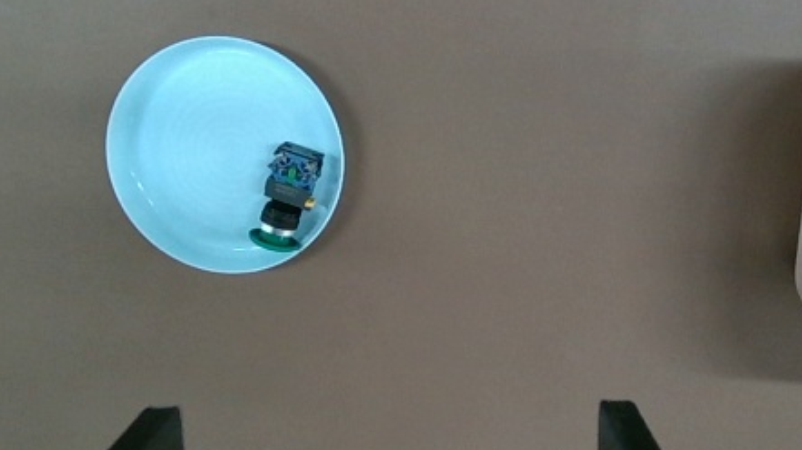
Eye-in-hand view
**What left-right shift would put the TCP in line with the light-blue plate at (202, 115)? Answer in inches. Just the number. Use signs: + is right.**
-6.9

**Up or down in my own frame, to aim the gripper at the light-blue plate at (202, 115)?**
up

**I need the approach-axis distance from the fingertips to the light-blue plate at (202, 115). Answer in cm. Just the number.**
38.8

